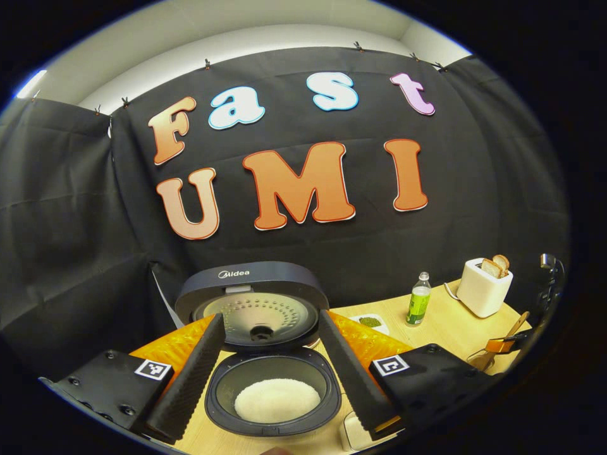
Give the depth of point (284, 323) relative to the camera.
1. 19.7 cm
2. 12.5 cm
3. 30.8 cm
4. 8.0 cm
3
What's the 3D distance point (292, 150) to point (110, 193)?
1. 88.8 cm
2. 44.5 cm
1
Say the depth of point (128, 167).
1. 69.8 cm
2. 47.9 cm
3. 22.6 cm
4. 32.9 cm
1
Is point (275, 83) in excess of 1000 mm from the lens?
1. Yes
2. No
2
